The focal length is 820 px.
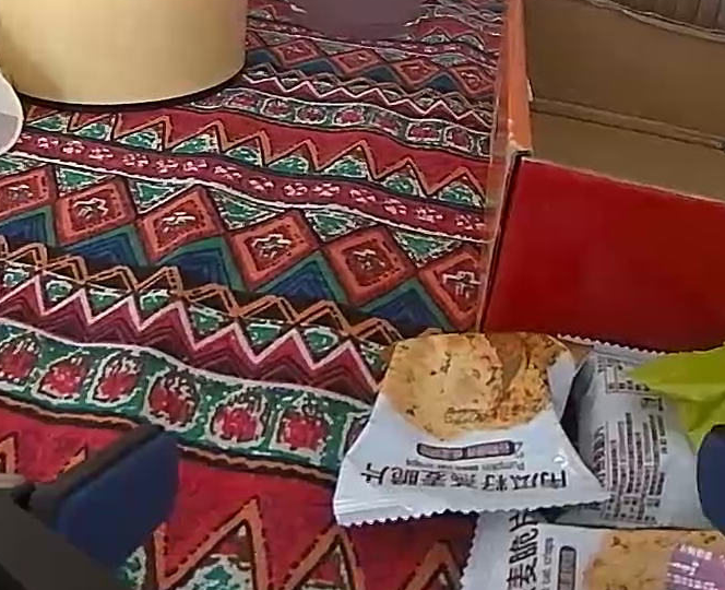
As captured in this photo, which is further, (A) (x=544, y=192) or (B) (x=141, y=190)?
(B) (x=141, y=190)

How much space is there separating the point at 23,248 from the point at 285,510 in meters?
0.143

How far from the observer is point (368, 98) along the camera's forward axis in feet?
1.339

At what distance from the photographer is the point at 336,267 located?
281 millimetres

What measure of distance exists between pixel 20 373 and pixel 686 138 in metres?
0.354

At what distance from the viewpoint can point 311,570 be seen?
0.181 meters

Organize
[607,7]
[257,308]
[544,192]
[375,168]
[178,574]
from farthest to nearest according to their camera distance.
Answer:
[607,7]
[375,168]
[257,308]
[544,192]
[178,574]

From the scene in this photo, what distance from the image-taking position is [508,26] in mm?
312

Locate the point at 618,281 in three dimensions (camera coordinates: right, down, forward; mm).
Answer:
(71, -3, 221)

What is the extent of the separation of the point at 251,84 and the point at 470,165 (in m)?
0.130

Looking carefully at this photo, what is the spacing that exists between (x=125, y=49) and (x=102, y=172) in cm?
7.0

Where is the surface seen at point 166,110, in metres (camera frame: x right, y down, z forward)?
(-0.095, -0.087, 0.379)

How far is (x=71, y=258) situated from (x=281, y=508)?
0.418 feet

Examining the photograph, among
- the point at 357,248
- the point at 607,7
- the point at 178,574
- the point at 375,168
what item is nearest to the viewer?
the point at 178,574

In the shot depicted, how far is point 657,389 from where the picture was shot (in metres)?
0.188

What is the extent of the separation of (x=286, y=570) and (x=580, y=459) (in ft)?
0.239

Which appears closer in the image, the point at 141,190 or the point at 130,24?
the point at 141,190

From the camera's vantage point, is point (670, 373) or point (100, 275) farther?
point (100, 275)

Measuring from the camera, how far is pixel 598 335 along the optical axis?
233 mm

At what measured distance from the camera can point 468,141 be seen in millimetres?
379

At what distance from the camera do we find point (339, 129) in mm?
376

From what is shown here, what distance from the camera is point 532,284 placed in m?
0.228

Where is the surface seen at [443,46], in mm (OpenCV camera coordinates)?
(50, -156, 495)
